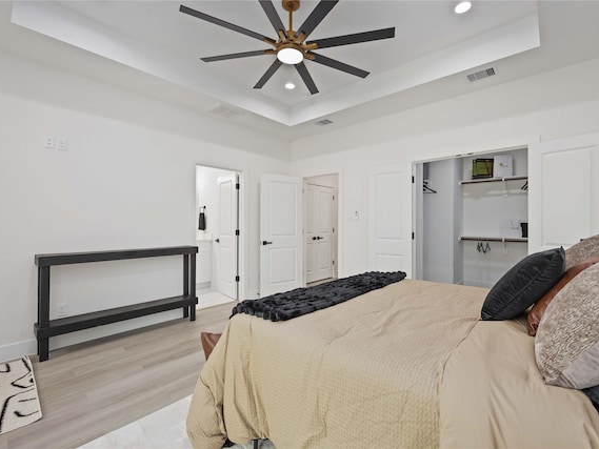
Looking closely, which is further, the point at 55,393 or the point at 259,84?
the point at 259,84

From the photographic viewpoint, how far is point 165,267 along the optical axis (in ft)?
13.1

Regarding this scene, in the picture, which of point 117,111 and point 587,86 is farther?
point 117,111

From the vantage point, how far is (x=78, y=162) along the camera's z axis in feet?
10.9

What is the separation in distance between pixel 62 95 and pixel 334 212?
5.09 meters

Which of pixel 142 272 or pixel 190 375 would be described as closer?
pixel 190 375

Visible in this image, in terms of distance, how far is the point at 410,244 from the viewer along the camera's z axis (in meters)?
3.94

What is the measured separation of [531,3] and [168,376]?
169 inches

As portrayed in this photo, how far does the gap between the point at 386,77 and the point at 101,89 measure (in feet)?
10.7

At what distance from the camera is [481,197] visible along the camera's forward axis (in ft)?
16.8

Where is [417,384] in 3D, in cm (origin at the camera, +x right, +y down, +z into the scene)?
(40, 55, 101)

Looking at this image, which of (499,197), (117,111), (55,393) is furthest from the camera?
(499,197)

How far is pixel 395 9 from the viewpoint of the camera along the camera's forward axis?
100 inches

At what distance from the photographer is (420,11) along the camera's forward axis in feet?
8.35

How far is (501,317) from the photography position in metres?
1.48

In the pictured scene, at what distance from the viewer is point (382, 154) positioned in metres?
4.38

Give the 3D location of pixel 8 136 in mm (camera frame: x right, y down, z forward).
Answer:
(-2719, -831, 2962)

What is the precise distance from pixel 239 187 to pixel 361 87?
2410mm

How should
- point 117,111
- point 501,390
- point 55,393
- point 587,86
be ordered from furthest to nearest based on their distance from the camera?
point 117,111 > point 587,86 > point 55,393 > point 501,390

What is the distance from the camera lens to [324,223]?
6.72 metres

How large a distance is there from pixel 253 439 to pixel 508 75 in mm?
3966

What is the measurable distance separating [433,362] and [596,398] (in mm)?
447

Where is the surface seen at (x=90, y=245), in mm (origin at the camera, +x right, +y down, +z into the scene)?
(-2274, 229, 3396)
